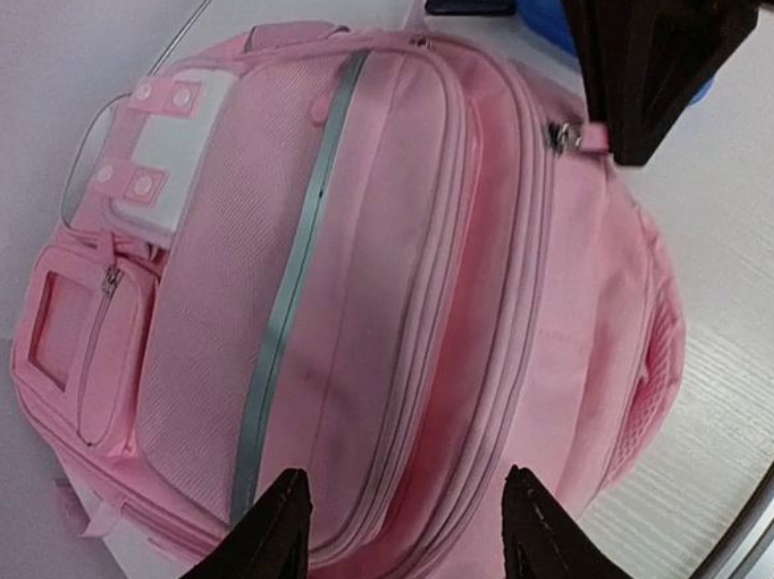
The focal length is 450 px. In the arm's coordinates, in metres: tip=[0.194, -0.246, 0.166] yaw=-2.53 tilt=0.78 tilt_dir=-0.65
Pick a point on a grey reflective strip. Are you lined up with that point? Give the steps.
Grey reflective strip: at (266, 373)
Going straight down, the gripper lands at: (453, 459)
Gap right in the image ≈ -0.073 m
Gap up in the image ≈ 0.028 m
Image right, in the arm's axes = (cos(yaw), sin(yaw)) = (cos(-2.53), sin(-2.53)) = (-0.819, -0.574)
Image up, in the arm's axes = (-sin(yaw), cos(yaw)) = (0.574, -0.819)
Move = gap right × image right + gap up × image up = -0.073 × (-0.819, -0.574) + 0.028 × (0.574, -0.819) = (0.076, 0.019) m
New position = tip + move = (0.194, -0.246) + (0.076, 0.019) = (0.270, -0.227) m
Distance to move = √(0.076² + 0.019²) = 0.078 m
Lined up (within 0.02 m)? 0.078 ≥ 0.02, so no
